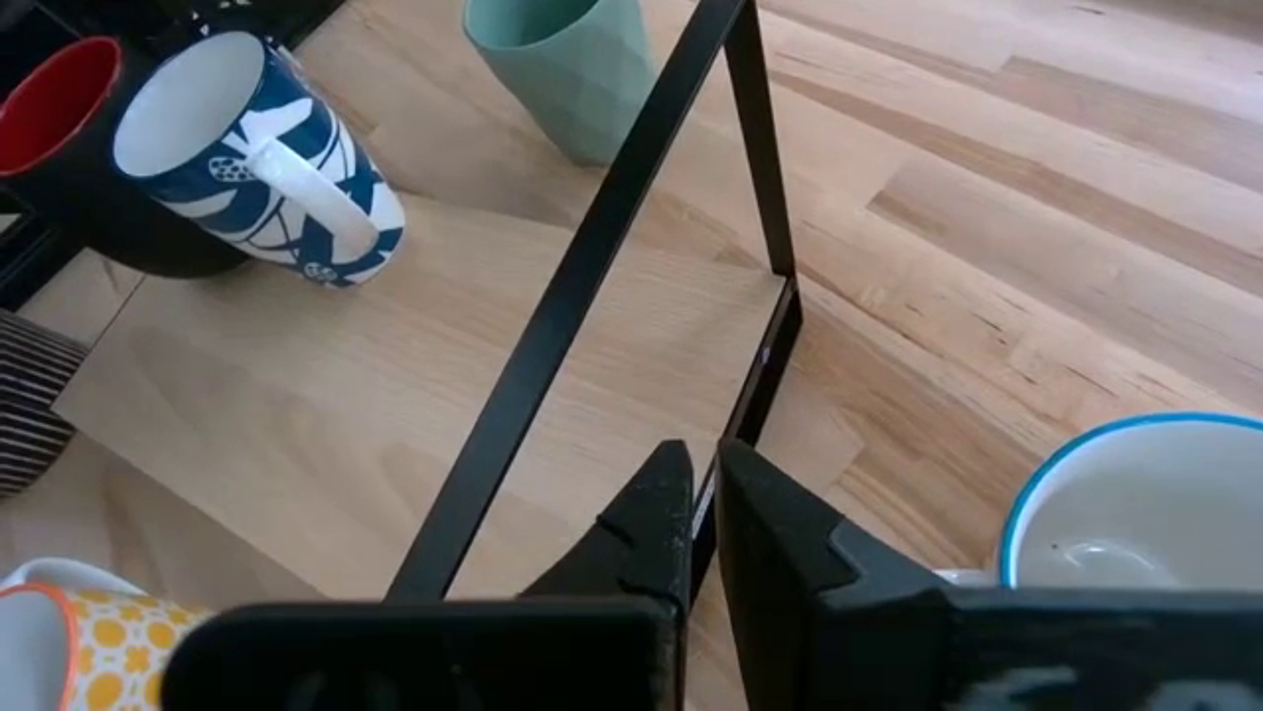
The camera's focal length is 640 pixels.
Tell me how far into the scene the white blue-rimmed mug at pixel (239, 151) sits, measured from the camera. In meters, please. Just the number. 0.259
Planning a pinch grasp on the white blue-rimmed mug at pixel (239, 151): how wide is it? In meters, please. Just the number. 0.077
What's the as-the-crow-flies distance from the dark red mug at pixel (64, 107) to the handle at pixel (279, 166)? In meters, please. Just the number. 0.173
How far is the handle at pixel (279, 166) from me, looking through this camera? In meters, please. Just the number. 0.273
